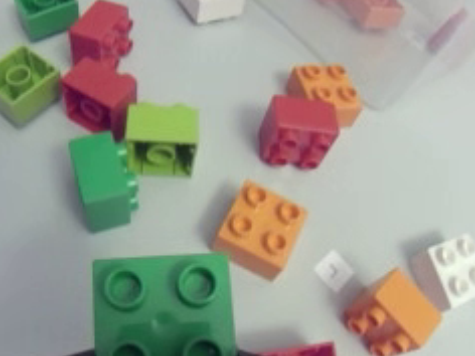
The green brick located at (162,294) sits, compared with the orange brick located at (256,240), to the left in the photo.
For the green brick located at (162,294) versus the orange brick located at (256,240) in the camera frame, the vertical direction is down.
toward the green brick located at (162,294), the camera-relative depth direction for the orange brick located at (256,240): closer
